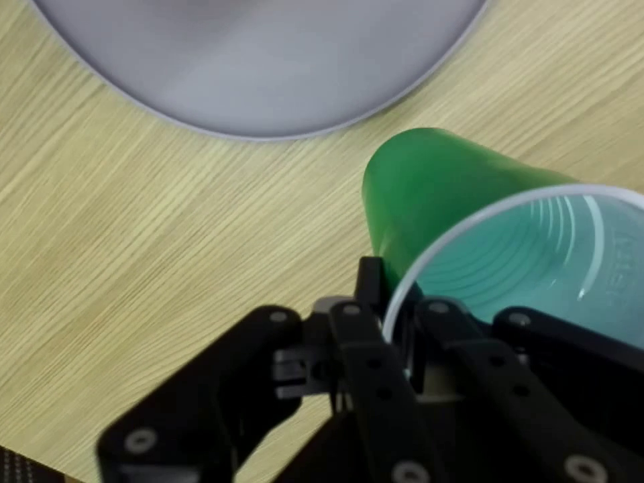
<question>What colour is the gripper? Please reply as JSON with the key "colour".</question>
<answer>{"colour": "black"}</answer>
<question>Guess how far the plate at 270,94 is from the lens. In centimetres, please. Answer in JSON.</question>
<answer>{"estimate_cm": 30.0}</answer>
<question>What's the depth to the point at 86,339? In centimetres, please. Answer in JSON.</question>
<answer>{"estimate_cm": 41.3}</answer>
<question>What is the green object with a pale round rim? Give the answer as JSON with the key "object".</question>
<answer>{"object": "cup"}</answer>
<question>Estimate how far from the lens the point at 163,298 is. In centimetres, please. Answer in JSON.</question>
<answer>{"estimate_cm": 39.0}</answer>
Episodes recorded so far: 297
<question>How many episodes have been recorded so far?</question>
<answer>So far, 297 episodes have been recorded.</answer>
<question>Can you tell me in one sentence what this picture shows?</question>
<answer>A black gripper is holding a cup by its rim above a light wooden surface, with part of a round plate nearby.</answer>
